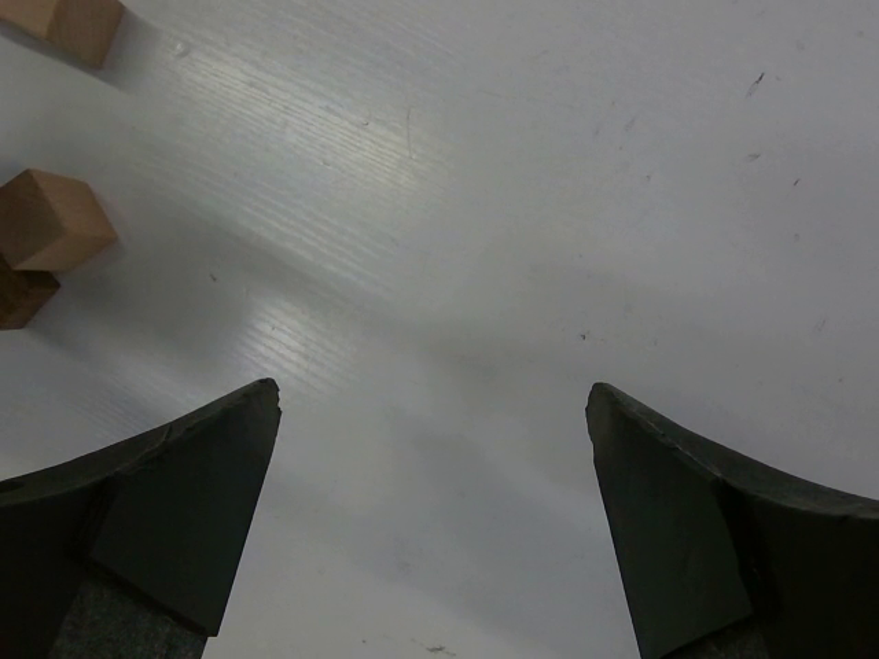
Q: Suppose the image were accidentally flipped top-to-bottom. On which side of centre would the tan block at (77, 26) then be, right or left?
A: left
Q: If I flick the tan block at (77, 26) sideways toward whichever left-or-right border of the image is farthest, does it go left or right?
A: right
